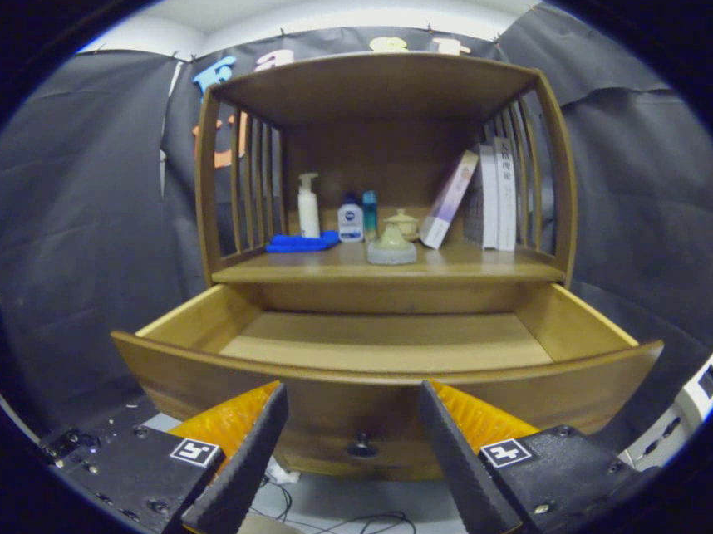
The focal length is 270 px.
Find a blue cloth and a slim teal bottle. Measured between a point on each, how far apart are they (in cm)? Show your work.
Blue cloth: pixel (286, 242), depth ≈ 56.1 cm
Slim teal bottle: pixel (367, 194), depth ≈ 60.5 cm
Offset in the image plane ≈ 22.5 cm
Depth offset = 60.5 - 56.1 = 4.4 cm
Distance = √(offset in the image plane² + depth offset²) = √(22.5² + 4.4²) = 22.9 cm
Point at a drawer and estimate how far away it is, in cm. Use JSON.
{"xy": [518, 344], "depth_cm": 34.1}
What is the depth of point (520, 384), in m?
0.128
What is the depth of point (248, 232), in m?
0.510
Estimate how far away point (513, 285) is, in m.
0.417
